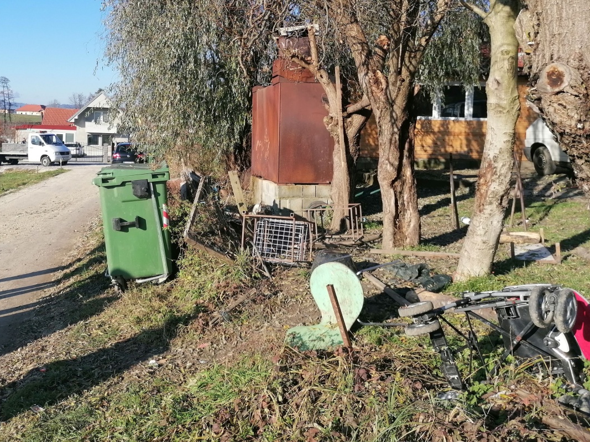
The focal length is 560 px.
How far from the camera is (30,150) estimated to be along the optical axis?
1389 inches

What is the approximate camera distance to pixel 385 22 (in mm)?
8262

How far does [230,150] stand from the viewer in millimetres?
14140

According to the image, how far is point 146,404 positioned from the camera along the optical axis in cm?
453

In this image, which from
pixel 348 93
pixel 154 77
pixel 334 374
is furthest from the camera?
pixel 154 77

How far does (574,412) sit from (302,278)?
387 cm

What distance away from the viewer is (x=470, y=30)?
42.6ft

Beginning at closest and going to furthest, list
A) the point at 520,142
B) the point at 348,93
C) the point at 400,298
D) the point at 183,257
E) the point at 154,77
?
the point at 400,298 → the point at 183,257 → the point at 348,93 → the point at 154,77 → the point at 520,142

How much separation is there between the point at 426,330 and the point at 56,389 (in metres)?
3.39

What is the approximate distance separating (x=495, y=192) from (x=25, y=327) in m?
5.62

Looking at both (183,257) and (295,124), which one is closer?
(183,257)

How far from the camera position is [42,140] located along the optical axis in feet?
116

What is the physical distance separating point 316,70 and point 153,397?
6167 mm

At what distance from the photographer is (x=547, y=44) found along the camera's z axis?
4377mm

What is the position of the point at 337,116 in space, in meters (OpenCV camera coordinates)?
(0.69, -1.68, 9.07)

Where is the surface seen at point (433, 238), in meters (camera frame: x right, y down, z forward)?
(2.25, 0.28, 9.16)

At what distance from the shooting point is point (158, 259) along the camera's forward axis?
7.36 meters

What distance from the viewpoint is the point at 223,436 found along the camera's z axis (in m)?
3.77

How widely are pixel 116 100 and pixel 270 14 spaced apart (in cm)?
644

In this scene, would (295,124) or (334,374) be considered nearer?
(334,374)

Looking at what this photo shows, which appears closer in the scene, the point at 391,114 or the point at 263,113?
the point at 391,114

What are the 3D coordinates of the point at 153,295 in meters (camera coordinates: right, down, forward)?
(-1.77, 0.94, 7.07)

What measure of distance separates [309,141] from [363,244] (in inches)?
118
